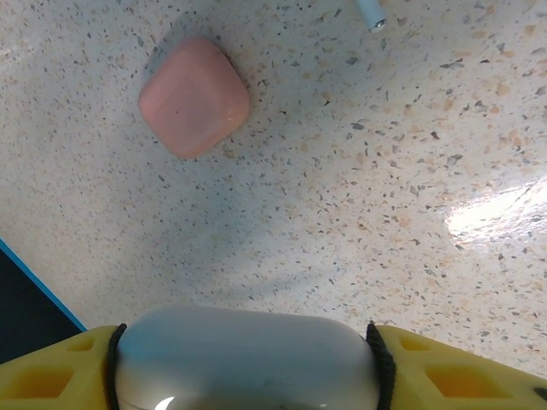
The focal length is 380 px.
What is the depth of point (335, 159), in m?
0.169
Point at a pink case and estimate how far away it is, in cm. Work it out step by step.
Location: (194, 103)
Edges: (165, 61), (222, 138)
Size in pixels = sqrt((222 - 165)^2 + (138 - 61)^2) = 96 px
True size ≈ 4.2 cm
Depth = focal length * true size / size in pixels = 380 * 4.2 / 96 = 16.6 cm
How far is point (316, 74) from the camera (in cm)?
15.1
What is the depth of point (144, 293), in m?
0.362
